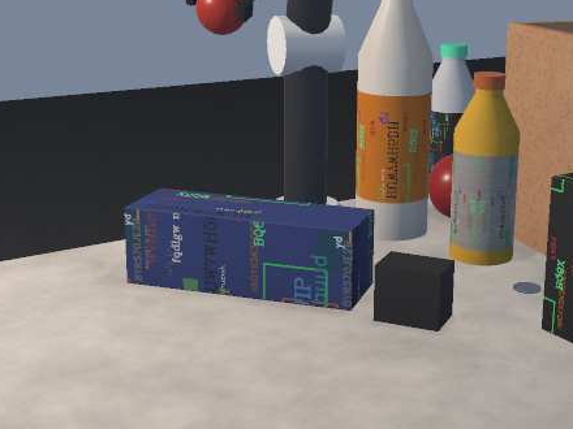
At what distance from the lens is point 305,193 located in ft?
3.383

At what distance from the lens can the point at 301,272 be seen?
874 mm

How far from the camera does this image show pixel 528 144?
1.008m

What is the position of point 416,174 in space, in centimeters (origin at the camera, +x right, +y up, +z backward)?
(13.1, 4.0, -103.3)

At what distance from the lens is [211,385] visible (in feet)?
2.426

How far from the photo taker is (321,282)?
87.0 centimetres

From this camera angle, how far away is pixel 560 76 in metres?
0.944

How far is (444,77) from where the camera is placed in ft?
3.729

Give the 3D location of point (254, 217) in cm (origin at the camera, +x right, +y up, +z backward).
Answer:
(-2.7, -0.3, -88.4)

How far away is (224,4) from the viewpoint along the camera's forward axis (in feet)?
4.138

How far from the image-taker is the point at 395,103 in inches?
39.60

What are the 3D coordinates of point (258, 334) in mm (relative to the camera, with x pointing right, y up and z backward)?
(-22, -95, -824)
